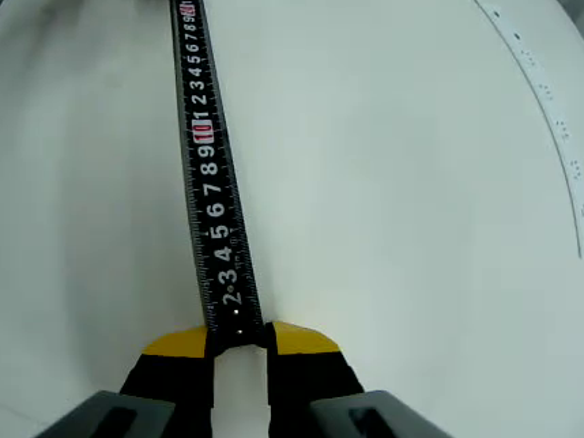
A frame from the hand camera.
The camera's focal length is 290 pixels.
depth reading for point <396, 374> (m) ... 0.134
point <106, 67> z distance from camera (m) ... 0.139
closer one (point <262, 74>, point <262, 359>) ... point <262, 359>
